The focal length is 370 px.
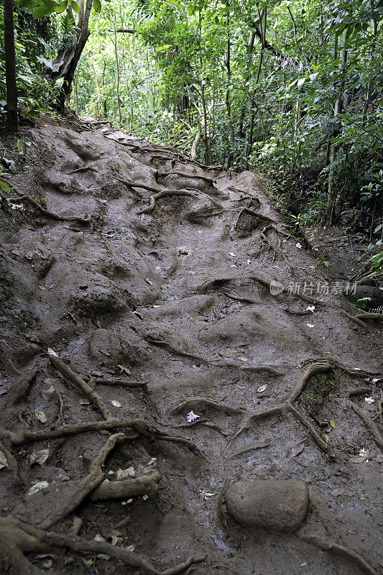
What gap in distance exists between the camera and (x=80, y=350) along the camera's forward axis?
3396 mm

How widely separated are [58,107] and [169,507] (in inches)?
333

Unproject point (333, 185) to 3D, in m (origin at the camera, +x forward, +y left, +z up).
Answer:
(8.14, -3.12, 2.25)

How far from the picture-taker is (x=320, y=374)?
12.9ft

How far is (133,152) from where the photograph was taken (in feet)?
29.6

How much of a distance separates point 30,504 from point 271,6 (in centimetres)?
1122

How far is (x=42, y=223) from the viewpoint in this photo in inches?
201

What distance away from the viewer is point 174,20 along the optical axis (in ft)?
33.2

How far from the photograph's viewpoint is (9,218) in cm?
446

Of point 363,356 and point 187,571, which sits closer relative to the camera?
point 187,571

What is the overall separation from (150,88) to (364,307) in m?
12.7

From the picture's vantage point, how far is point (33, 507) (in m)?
1.84

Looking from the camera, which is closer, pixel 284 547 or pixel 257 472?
pixel 284 547

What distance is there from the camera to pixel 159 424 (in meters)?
3.01

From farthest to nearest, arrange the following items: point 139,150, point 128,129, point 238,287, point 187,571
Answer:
point 128,129 > point 139,150 > point 238,287 > point 187,571

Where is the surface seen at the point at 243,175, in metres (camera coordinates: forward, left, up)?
(9.52, -1.33, 2.89)

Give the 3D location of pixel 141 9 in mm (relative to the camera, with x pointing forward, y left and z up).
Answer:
(11836, 1606, 8869)

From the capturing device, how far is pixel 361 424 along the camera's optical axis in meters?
3.46

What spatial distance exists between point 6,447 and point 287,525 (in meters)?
1.74

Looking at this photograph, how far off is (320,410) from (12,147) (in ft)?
18.3

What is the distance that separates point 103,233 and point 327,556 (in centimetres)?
477

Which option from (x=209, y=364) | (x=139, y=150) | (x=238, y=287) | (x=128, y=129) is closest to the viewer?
(x=209, y=364)

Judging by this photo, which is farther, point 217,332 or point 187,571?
point 217,332
